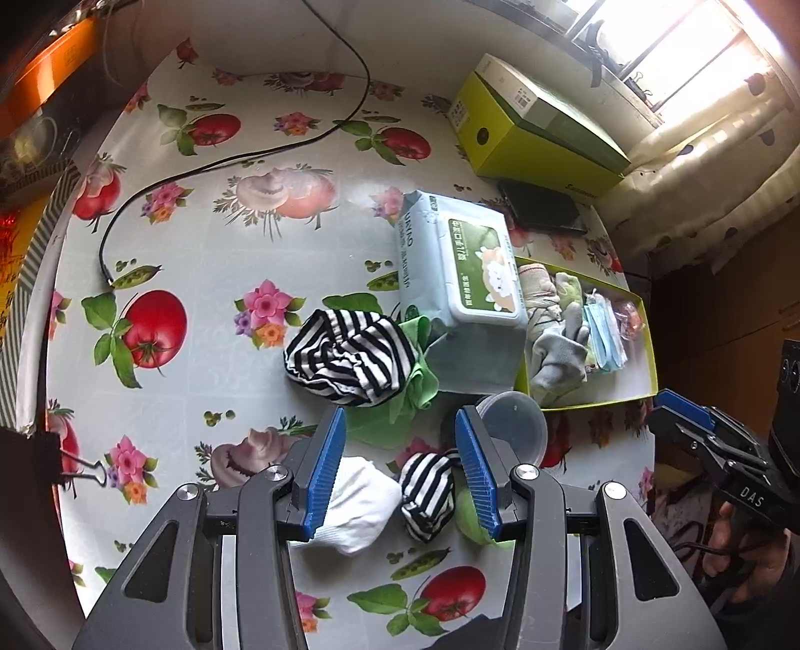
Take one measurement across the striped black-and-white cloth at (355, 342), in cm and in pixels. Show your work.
Real span: about 7.2 cm
Edge pixels: (329, 400), (370, 312)
Span in pixels = sqrt((370 - 329)^2 + (400 - 312)^2) = 97 px
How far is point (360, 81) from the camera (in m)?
0.352
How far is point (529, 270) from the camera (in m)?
0.285
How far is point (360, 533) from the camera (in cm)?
17.8
